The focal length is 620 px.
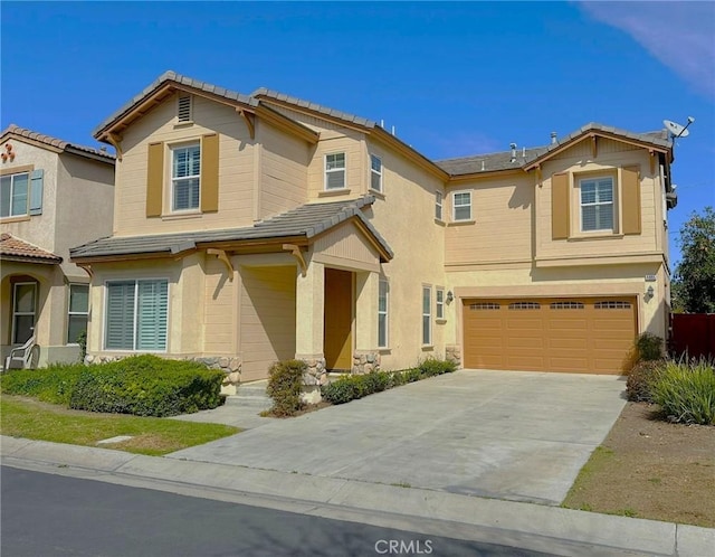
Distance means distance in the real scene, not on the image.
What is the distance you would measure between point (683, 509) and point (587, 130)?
13.8 m

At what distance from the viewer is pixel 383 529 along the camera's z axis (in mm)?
6168

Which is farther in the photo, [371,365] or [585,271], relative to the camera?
[585,271]

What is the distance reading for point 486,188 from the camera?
67.7 ft

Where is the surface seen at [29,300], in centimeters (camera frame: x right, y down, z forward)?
(-1034, 69, 1958)

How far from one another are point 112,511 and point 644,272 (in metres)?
15.9

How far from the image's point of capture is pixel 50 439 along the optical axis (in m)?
10.2

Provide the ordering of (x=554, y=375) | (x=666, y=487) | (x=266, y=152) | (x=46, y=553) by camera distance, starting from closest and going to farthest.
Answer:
(x=46, y=553), (x=666, y=487), (x=266, y=152), (x=554, y=375)

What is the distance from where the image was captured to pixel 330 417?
11.9 m

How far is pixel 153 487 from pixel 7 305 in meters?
14.9

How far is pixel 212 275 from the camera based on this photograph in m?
14.5

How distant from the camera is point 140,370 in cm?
1278

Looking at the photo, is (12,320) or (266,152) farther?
(12,320)

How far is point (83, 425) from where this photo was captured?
11.1m

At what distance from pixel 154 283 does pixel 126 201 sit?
10.9ft

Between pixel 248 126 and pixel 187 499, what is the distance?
987 cm

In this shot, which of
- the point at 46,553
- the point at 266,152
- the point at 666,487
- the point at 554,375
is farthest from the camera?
the point at 554,375

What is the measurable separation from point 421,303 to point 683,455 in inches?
435

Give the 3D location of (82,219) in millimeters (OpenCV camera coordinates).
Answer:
(-8813, -1877, 19859)

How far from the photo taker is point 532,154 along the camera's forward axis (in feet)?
71.8

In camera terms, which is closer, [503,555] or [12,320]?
[503,555]

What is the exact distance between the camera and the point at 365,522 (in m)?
6.39

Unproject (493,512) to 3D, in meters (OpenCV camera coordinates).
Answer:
(1.43, 2.47, 6.56)
